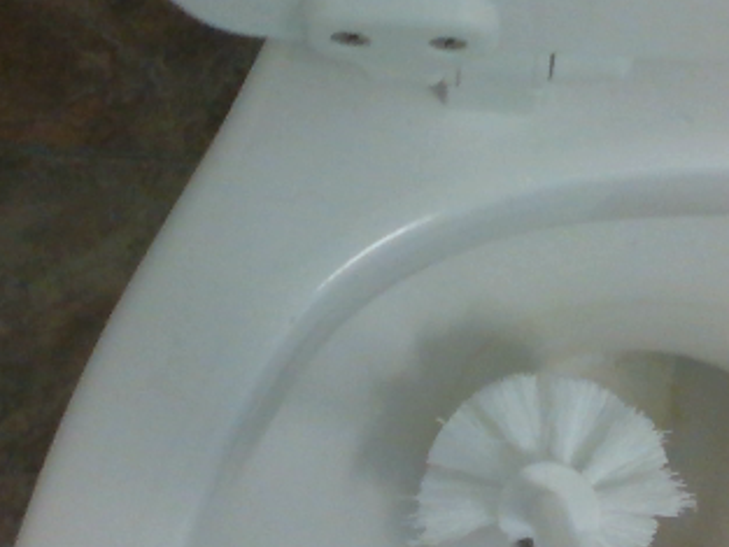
- How far is pixel column 154, row 515 from me, looking through this camera?
A: 197 millimeters
B: 298 millimeters
- B
- Please compare pixel column 252, row 194 and pixel column 217, row 119 and say which is nearer to the camera.
A: pixel column 252, row 194
B: pixel column 217, row 119
- A
- is pixel column 320, row 147 closer than 500 millimeters to the camera
A: Yes
B: No
- A
- the depth at pixel column 322, row 1?
A: 122 millimeters
B: 517 millimeters
C: 252 millimeters
- C
- So how far away from us is pixel column 697, row 199 in this picture?
A: 190 millimeters
B: 316 millimeters
- B
- What is the distance between the camera and pixel column 222, row 350?
A: 297 millimeters
B: 488 millimeters
- A
